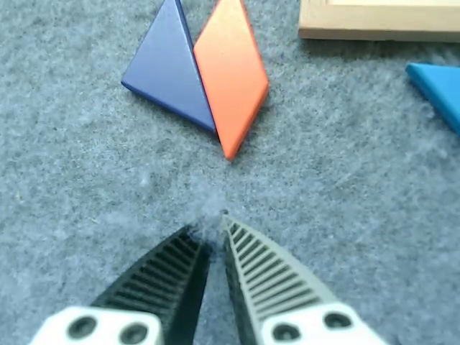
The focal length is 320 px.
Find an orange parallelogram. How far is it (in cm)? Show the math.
Location: (231, 65)
Edges: (204, 86), (264, 68)
Span in pixels = sqrt((264 - 204)**2 + (86 - 68)**2) = 63 px
True span ~ 2.5 cm
Distance from the camera = focal length * true span / span in pixels = 320 * 2.5 / 63 = 12.7 cm
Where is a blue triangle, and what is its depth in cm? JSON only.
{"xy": [162, 73], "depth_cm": 13.7}
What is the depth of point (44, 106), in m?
0.155
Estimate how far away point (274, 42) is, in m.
0.140
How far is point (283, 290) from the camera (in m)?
0.087
